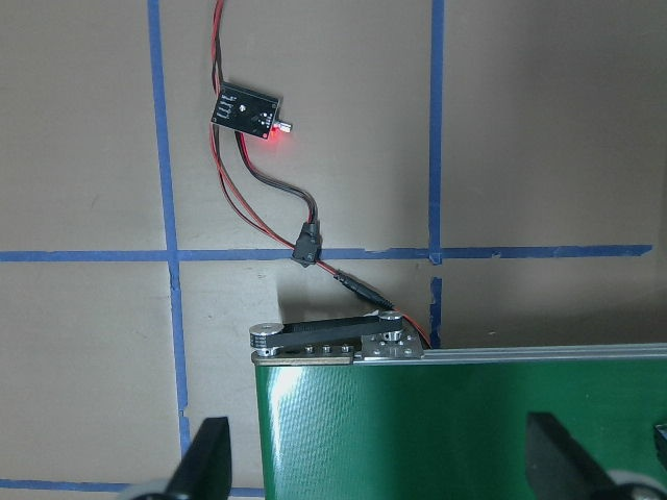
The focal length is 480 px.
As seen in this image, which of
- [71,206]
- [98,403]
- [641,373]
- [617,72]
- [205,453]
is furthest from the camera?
[98,403]

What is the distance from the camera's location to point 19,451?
1.605 feet

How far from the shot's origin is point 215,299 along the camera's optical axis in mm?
450

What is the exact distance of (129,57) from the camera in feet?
1.38

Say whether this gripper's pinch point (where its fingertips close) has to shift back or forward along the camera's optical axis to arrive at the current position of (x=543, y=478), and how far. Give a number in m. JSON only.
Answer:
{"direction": "back", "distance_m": 0.028}

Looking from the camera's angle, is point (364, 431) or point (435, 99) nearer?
point (364, 431)

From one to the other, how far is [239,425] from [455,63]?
387mm

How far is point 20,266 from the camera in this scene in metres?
0.46

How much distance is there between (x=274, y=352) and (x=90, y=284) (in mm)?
204

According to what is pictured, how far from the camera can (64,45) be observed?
1.385 ft

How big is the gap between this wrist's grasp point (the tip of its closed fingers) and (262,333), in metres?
0.23

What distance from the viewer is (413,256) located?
43.2 cm

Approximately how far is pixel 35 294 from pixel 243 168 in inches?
9.35

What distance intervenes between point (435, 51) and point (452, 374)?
26.5 centimetres

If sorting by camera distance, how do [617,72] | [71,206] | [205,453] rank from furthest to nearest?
1. [71,206]
2. [617,72]
3. [205,453]

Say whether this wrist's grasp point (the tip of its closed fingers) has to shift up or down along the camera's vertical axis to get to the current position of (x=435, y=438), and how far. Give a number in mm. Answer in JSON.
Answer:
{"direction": "down", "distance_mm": 91}

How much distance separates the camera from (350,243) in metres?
0.43

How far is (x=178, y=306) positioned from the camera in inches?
17.85

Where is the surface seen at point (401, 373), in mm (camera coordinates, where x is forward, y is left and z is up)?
(374, -49, -96)

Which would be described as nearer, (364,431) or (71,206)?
(364,431)

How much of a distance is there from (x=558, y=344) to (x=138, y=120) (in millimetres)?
427

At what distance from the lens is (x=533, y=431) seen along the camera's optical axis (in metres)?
0.14

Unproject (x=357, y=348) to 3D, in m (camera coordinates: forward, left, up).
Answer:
(0.396, -0.016, -0.082)

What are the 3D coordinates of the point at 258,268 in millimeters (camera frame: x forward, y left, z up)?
(443, 73, -18)

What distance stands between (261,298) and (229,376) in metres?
0.08

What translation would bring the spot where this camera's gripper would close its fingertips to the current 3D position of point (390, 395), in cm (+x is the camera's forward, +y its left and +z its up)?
(21.6, -2.9, -5.6)
